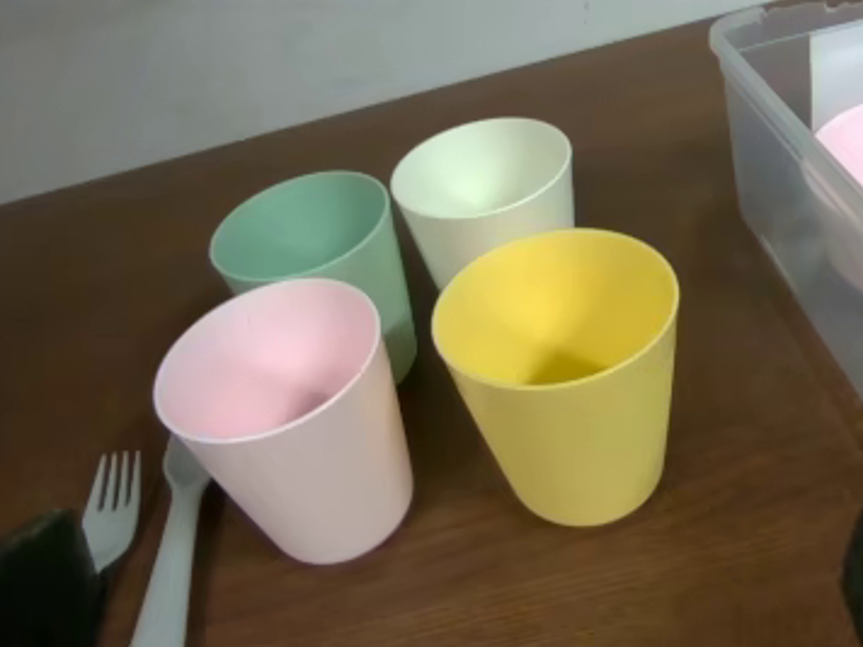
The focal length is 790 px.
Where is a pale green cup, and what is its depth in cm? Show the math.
Location: (313, 231)
Endpoints: (243, 201), (407, 290)
Size in pixels = √((407 - 243)² + (290 - 201)²) = 187 px
Real size ≈ 8.4 cm
Distance from the camera = focal length × real size / size in pixels = 790 × 8.4 / 187 = 35.5 cm
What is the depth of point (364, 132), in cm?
58.5
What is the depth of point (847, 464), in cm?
27.6
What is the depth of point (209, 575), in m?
0.30
